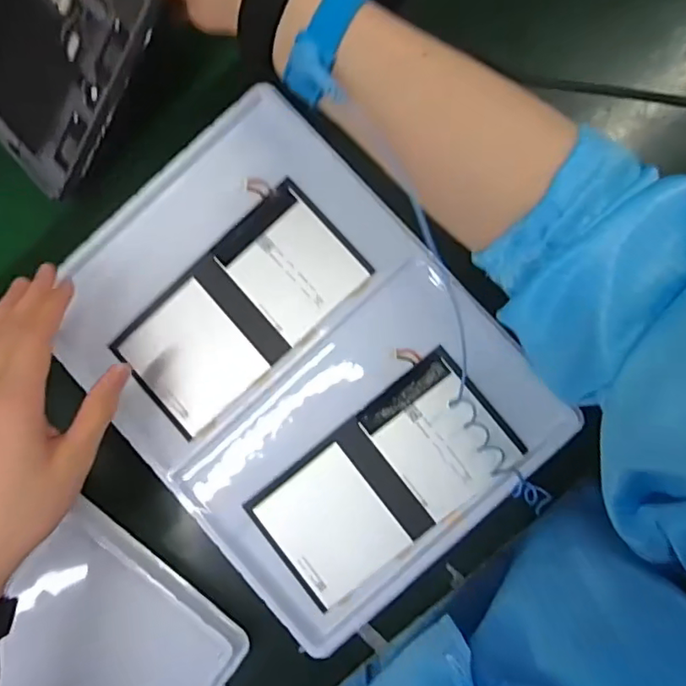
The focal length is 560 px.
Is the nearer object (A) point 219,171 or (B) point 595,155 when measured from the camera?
(B) point 595,155

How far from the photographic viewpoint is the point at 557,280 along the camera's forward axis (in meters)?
0.254

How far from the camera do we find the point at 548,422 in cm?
36.6

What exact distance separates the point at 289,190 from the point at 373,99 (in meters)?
0.113

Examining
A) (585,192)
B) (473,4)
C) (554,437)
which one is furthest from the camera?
(473,4)

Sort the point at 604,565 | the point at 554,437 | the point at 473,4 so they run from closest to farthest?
1. the point at 604,565
2. the point at 554,437
3. the point at 473,4

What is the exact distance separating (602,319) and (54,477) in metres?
0.291

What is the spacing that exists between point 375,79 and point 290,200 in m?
0.121

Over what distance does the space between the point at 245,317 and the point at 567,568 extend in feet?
0.818

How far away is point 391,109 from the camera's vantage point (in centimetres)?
29.7

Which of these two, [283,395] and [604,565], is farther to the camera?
[283,395]

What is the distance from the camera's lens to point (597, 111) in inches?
15.73

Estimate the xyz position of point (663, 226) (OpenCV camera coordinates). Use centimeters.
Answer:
(13.3, -4.8, 23.4)

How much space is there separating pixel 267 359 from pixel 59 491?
0.488 ft

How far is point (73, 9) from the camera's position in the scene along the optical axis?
365 mm

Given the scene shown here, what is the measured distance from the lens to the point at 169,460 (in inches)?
15.43

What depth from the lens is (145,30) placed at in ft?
1.133

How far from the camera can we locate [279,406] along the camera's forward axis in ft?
1.284

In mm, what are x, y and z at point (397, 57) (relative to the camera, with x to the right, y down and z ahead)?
(27, -144, 284)

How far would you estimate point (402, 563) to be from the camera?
380 mm

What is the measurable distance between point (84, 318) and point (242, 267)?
4.74 inches

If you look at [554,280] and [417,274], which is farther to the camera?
[417,274]

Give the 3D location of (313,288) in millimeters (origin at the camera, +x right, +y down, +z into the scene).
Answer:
(-21, -38, 392)
